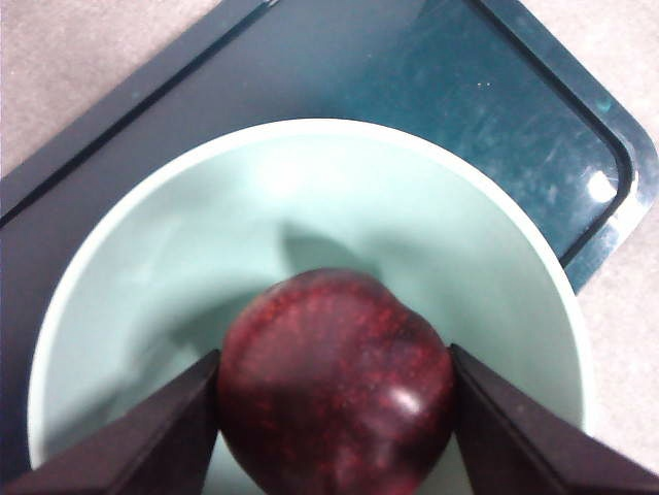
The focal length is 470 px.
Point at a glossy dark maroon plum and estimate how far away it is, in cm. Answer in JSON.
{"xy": [335, 378], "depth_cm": 9.1}
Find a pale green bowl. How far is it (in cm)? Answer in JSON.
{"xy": [273, 201], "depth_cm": 14.2}
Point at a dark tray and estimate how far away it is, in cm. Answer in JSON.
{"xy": [470, 76], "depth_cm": 18.1}
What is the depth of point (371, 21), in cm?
18.0
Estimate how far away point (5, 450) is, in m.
0.145
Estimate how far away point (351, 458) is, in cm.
8.8
